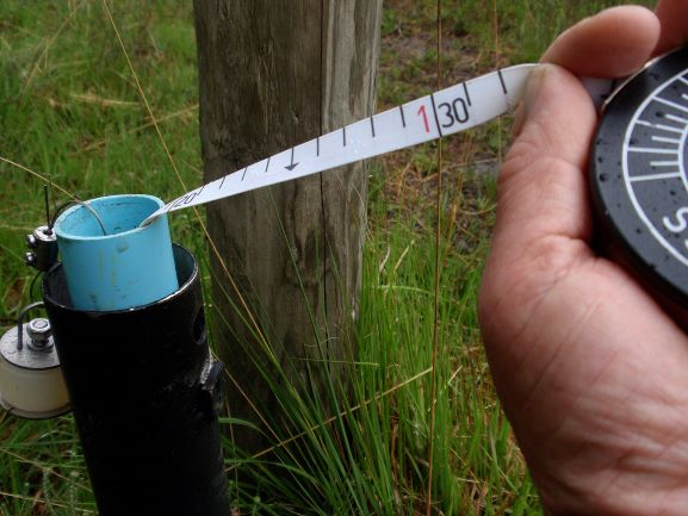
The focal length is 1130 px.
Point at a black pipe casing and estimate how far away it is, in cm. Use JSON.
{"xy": [143, 398], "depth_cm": 56.3}
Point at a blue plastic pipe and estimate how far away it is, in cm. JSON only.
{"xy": [116, 253], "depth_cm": 52.6}
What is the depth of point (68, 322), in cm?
54.1
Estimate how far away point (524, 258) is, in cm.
52.0
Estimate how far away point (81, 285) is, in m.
0.535
